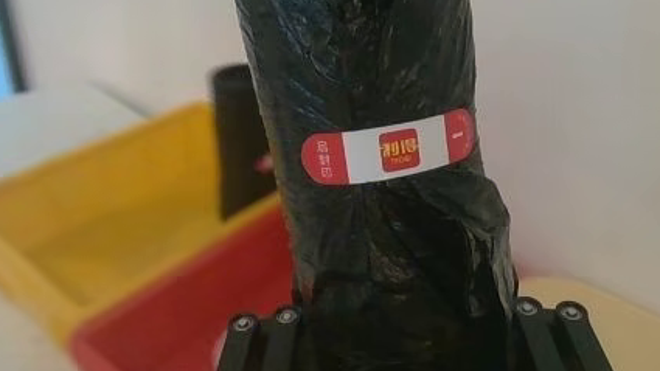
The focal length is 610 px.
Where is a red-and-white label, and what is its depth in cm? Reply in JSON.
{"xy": [390, 148], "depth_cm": 11.5}
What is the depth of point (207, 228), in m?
0.540
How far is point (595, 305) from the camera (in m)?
0.400
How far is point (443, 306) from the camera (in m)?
0.126
